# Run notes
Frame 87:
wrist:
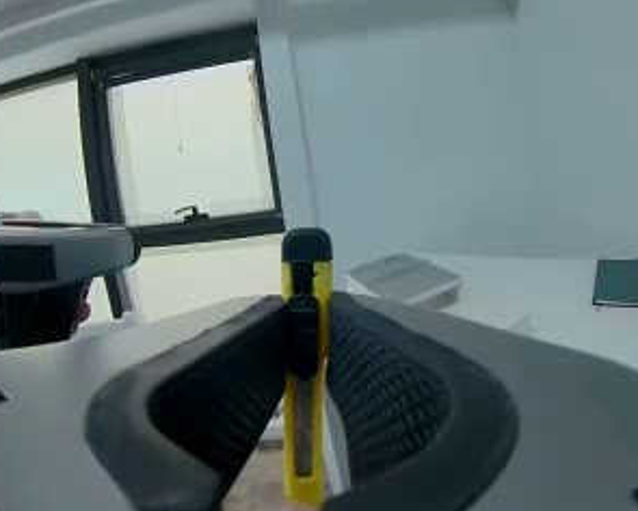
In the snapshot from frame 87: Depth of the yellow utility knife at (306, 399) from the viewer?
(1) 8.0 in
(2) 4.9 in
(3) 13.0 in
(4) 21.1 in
(2) 4.9 in
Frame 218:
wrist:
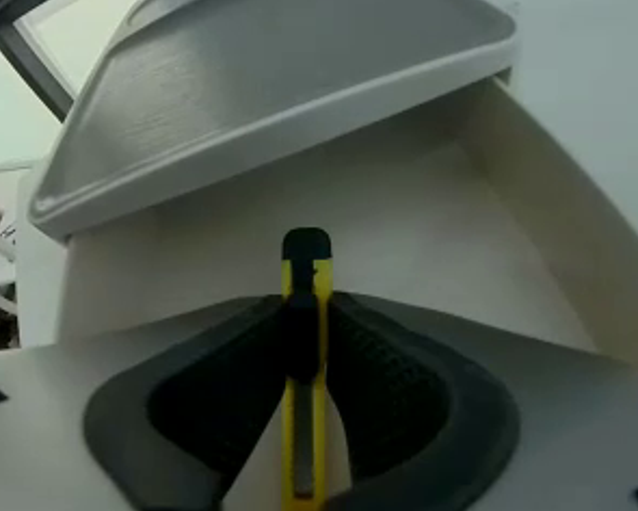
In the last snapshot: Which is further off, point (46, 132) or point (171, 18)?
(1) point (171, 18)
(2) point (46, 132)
(2) point (46, 132)
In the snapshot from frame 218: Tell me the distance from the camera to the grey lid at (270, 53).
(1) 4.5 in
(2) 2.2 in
(1) 4.5 in
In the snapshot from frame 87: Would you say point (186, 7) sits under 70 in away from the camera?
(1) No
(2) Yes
(2) Yes
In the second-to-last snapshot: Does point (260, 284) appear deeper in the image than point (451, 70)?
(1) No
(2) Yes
(2) Yes
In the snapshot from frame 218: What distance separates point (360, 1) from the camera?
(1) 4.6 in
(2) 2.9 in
(1) 4.6 in
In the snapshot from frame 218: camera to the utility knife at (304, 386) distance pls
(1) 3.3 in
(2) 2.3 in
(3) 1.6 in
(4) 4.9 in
(4) 4.9 in
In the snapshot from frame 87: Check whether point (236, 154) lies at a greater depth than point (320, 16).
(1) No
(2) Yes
(2) Yes
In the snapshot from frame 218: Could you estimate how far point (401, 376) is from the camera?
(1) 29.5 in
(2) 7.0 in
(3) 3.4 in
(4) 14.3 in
(3) 3.4 in
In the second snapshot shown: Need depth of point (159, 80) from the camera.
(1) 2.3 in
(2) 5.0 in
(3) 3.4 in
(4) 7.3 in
(2) 5.0 in
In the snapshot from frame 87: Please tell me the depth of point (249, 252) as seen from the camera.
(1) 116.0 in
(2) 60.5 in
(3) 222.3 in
(2) 60.5 in
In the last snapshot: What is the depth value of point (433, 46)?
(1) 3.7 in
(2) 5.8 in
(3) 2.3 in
(1) 3.7 in
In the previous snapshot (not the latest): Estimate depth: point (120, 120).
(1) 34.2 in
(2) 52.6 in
(2) 52.6 in
